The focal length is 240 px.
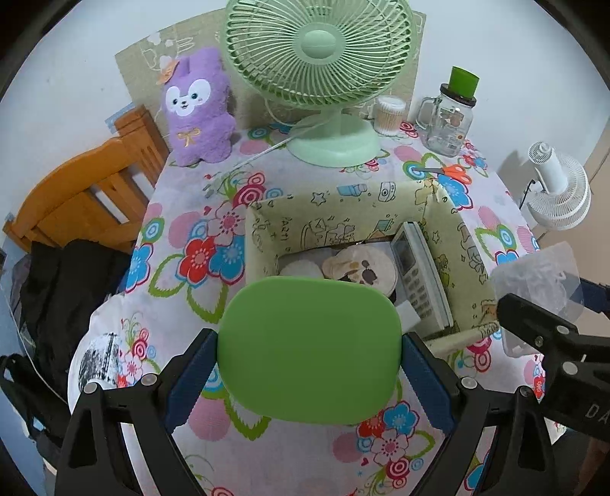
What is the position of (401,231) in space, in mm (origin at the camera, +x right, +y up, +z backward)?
(106, 40, -249)

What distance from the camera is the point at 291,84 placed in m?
0.210

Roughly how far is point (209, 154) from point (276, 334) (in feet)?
1.293

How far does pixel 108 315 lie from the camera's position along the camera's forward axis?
0.418m

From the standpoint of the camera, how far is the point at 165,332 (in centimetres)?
25.1

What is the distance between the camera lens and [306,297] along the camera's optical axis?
4.44 inches

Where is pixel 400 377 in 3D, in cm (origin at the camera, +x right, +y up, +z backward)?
(10.1, -12.0, -21.9)

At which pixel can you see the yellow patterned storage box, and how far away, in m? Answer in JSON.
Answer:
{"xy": [263, 244], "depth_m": 0.208}

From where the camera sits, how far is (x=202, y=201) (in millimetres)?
347

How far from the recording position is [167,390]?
0.063 m

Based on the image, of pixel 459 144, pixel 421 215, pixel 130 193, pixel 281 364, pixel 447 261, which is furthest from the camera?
pixel 130 193

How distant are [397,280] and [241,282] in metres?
0.187

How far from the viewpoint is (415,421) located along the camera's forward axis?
0.636ft

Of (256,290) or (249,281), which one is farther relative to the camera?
(249,281)

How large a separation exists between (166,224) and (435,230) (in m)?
0.386

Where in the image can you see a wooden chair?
[84,191]

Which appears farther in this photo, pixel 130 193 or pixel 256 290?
pixel 130 193

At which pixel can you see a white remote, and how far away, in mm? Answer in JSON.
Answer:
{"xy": [416, 275], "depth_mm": 226}

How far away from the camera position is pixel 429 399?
73mm

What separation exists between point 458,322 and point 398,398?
10.2 centimetres

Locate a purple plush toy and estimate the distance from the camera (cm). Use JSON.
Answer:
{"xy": [198, 111], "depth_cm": 30.0}

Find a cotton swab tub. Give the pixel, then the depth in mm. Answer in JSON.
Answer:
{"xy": [389, 115], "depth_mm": 368}

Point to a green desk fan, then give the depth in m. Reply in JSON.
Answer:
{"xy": [324, 76], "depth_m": 0.196}
